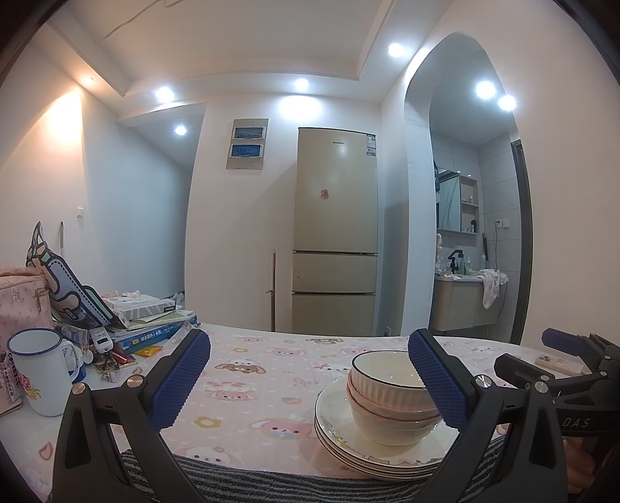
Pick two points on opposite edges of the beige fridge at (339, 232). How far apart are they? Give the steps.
Physical size ≈ 51.7 cm
Edge pixels: (294, 231), (377, 234)
Size in the image = √((377 − 294)² + (234 − 231)²) = 83 px
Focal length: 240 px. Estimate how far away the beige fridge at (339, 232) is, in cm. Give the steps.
Distance = focal length × physical size / size in the image = 240 × 51.7 / 83 = 149.5 cm
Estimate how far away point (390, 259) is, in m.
1.856
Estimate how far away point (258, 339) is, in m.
0.585
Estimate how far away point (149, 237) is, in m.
2.852
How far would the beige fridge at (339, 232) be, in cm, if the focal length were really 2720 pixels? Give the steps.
Distance = focal length × physical size / size in the image = 2720 × 51.7 / 83 = 1694.3 cm
